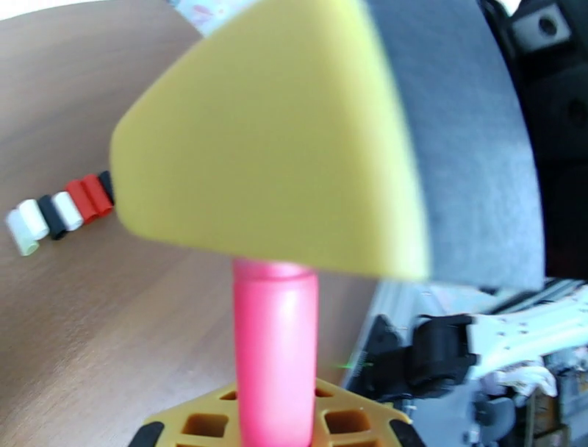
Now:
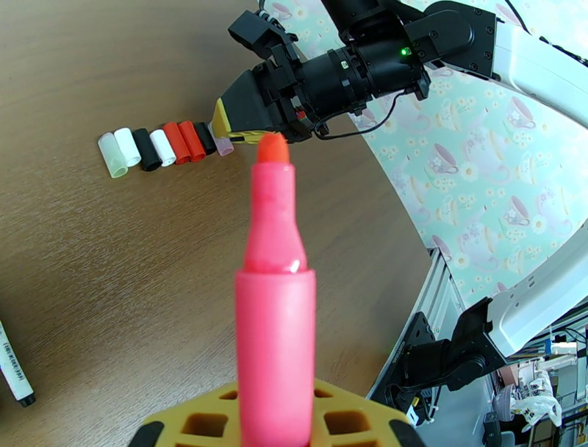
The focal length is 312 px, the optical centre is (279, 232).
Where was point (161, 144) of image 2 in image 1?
[65, 209]
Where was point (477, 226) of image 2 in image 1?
hidden
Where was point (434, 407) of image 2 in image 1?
[411, 407]
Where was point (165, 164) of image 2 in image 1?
[72, 229]
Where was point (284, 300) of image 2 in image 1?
moved
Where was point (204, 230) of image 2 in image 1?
[122, 290]
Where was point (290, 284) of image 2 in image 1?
moved
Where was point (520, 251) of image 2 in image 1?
hidden
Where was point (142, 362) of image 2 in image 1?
[90, 432]
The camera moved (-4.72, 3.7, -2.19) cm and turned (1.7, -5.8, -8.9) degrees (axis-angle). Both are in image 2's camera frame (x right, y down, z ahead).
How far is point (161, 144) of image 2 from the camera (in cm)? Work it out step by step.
Same point in image 1: (65, 209)
Lens distortion: too large to triangulate
Depth ≈ 24.4 cm
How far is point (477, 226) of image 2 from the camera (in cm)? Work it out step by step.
Same point in image 1: hidden, so can't triangulate
Depth ≈ 52.5 cm
